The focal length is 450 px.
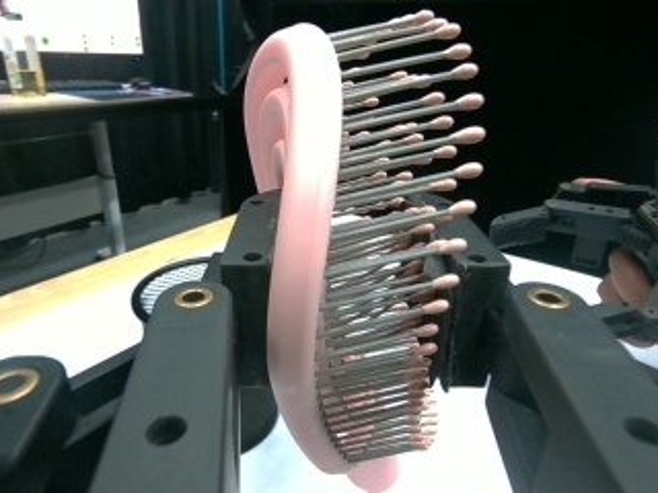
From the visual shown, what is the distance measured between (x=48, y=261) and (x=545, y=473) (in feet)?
7.119

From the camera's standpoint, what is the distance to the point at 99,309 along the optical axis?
413 millimetres

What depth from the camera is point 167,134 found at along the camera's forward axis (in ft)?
7.511

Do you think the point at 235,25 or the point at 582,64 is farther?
the point at 235,25

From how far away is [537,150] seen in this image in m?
1.085

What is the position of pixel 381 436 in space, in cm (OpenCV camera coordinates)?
(1.2, 4.2, 9.9)

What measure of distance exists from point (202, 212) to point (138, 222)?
32.6 cm

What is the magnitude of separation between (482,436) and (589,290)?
0.273 metres

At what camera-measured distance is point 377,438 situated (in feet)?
0.325

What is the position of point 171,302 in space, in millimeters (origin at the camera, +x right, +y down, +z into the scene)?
(-27, 10, 75)

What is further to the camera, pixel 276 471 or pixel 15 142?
pixel 15 142

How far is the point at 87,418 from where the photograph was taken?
6.6cm

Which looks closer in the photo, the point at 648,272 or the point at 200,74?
the point at 648,272

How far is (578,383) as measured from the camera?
59 millimetres

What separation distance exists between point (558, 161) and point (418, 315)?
1127 millimetres

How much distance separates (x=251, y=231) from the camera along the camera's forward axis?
99mm

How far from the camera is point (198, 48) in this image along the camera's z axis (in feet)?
7.559
